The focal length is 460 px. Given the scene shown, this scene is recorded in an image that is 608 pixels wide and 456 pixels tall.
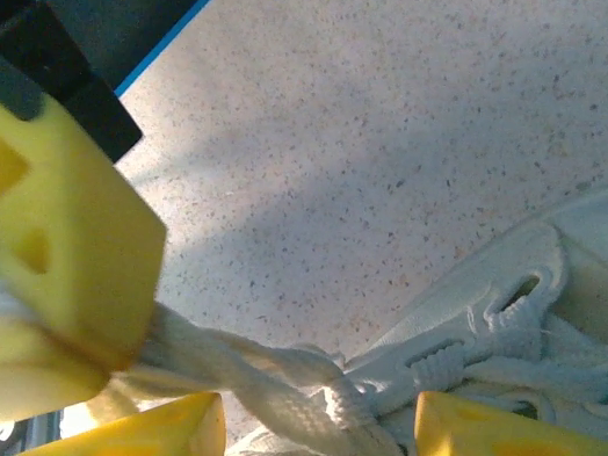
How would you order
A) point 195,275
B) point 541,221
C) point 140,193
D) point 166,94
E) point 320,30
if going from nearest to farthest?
point 541,221 → point 195,275 → point 320,30 → point 140,193 → point 166,94

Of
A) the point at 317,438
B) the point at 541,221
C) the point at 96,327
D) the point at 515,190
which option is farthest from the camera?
the point at 515,190

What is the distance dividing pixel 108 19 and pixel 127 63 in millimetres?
58

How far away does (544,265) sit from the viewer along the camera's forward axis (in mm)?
132

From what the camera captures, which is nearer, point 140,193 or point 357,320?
point 357,320

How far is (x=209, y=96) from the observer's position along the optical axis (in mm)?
416

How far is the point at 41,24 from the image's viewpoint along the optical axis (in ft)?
0.383

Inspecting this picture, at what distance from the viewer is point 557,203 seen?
7.32 inches

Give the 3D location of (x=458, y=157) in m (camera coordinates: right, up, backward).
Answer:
(0.077, 0.035, -0.226)

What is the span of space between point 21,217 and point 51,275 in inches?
0.41

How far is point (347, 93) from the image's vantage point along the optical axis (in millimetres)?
301

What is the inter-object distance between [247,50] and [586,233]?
34.9cm

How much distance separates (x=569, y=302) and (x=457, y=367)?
38mm

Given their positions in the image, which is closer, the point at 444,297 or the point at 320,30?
the point at 444,297

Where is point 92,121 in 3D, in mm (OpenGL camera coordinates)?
(-59, 30, -129)

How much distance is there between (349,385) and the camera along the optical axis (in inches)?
4.42

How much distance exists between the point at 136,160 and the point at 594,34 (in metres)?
0.384

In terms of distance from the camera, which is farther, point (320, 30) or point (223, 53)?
point (223, 53)

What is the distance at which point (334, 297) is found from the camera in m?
0.233

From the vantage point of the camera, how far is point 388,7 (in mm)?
316

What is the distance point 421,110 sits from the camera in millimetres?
255

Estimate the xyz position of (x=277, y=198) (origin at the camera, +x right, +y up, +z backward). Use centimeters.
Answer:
(-1.7, 1.8, -29.5)

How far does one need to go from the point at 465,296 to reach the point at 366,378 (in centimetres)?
4.4
